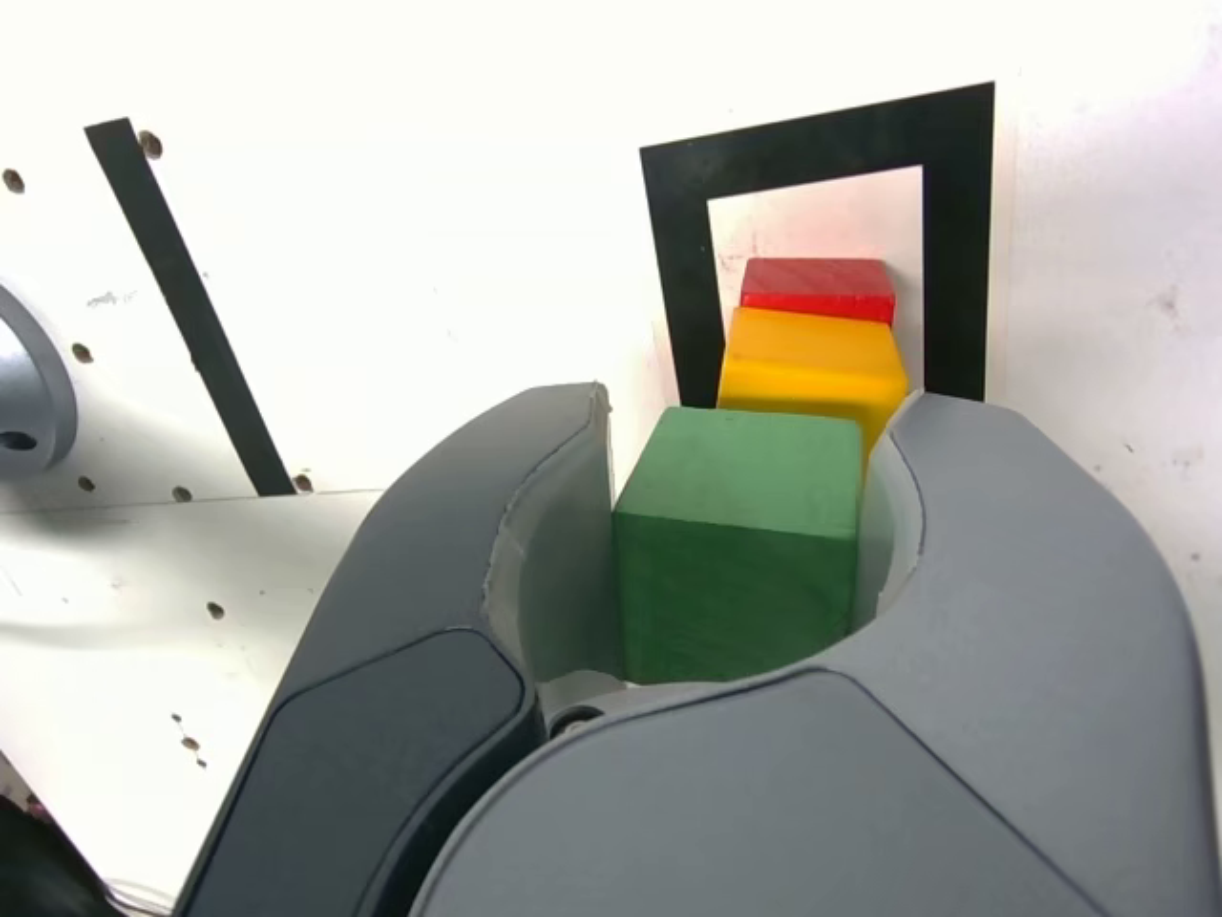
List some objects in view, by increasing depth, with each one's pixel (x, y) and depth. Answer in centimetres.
yellow block: [778, 362], 16.6 cm
red block: [852, 289], 19.6 cm

